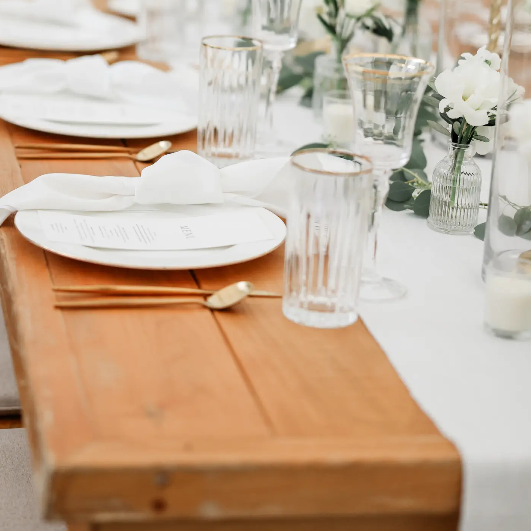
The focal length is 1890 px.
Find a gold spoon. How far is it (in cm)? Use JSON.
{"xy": [210, 301], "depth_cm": 171.4}
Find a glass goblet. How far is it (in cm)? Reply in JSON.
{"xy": [384, 136], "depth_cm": 177.7}
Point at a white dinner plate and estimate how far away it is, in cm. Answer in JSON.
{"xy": [156, 257], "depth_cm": 176.0}
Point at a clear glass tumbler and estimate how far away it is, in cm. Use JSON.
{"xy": [326, 238], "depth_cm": 165.3}
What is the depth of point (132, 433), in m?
1.49
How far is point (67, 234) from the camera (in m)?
1.79
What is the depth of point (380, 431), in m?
1.52
